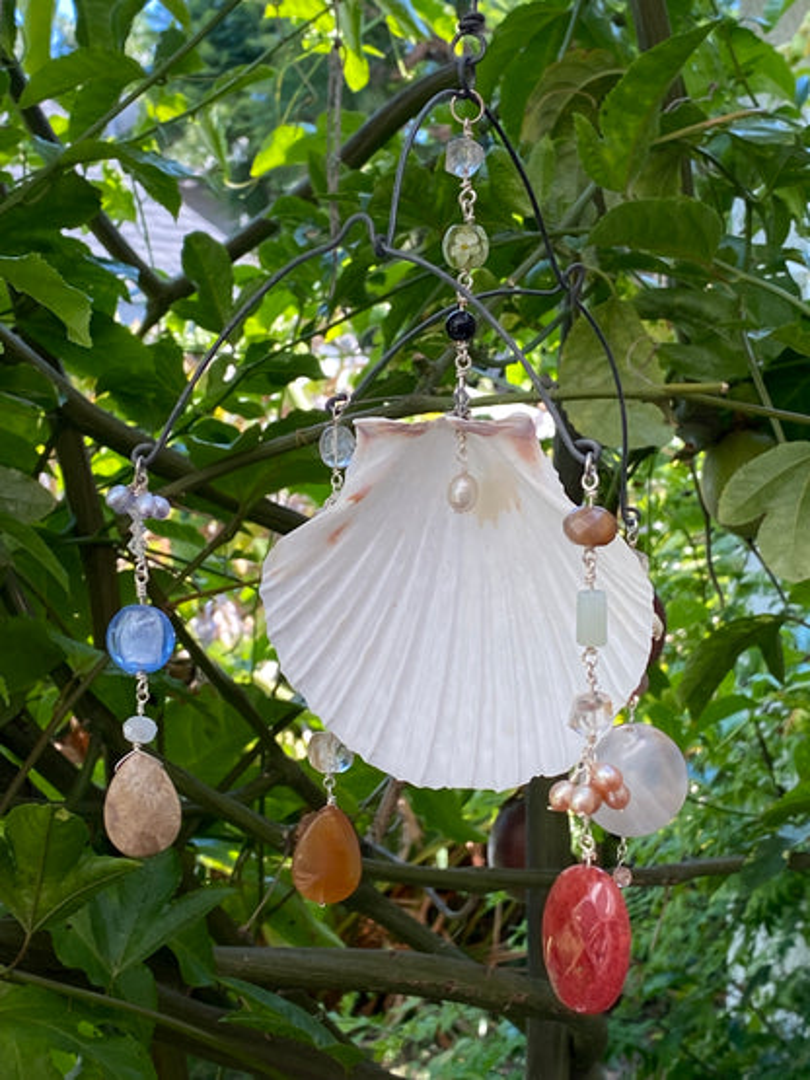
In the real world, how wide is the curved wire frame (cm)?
14.8 centimetres
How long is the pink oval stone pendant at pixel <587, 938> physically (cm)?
3.8 centimetres
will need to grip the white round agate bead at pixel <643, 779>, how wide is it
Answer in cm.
3.0 centimetres
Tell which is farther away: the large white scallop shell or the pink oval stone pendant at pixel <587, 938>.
the large white scallop shell
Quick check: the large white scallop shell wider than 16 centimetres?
no
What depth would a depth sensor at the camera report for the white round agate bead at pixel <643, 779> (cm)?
61.5 centimetres
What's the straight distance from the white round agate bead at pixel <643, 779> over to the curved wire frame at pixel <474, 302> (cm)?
13.8 centimetres
